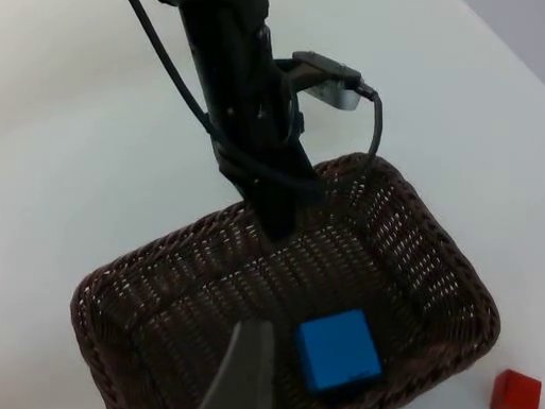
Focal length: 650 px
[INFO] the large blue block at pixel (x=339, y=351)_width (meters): 0.061
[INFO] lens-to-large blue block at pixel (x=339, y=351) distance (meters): 0.487
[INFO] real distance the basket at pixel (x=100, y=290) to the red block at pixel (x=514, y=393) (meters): 0.338
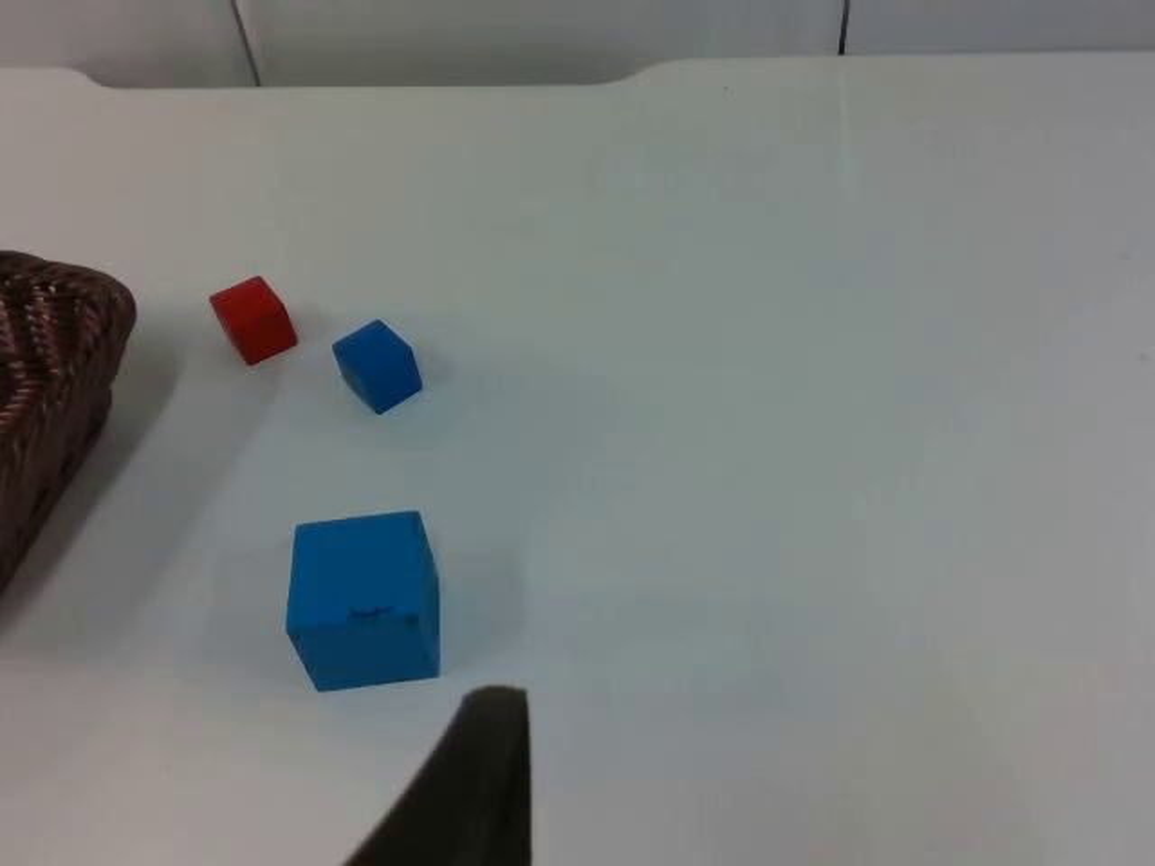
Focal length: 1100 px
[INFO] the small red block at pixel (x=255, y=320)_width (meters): 0.032
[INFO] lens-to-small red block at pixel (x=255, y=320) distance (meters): 0.553
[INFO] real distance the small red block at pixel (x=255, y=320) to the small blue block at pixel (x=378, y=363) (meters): 0.076
